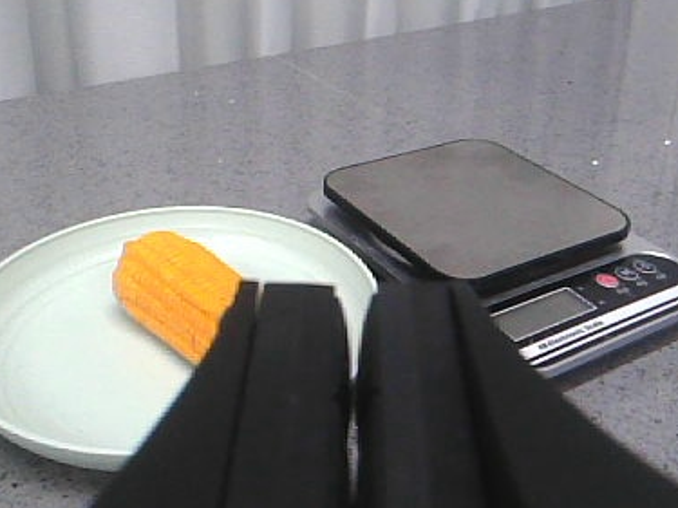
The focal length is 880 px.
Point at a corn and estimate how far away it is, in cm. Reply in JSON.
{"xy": [174, 286], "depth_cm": 41.3}
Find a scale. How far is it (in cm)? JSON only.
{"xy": [568, 284], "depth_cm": 46.2}
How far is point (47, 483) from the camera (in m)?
0.355
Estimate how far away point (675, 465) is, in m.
0.377
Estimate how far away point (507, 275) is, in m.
0.448
